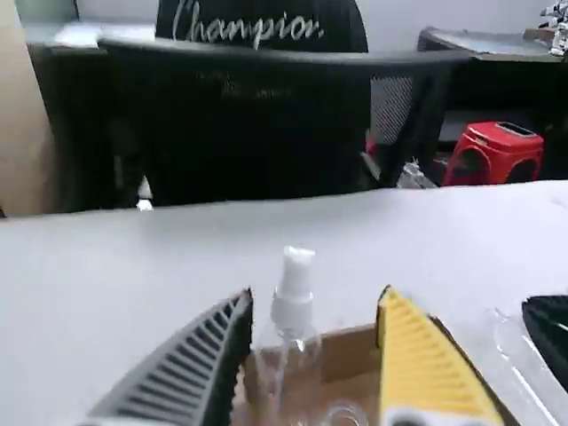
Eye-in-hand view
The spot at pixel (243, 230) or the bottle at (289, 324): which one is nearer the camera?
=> The bottle at (289, 324).
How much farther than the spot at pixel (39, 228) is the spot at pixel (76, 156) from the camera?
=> 27 inches.
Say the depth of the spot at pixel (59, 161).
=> 40 inches.
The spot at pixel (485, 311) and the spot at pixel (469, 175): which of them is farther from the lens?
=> The spot at pixel (469, 175).
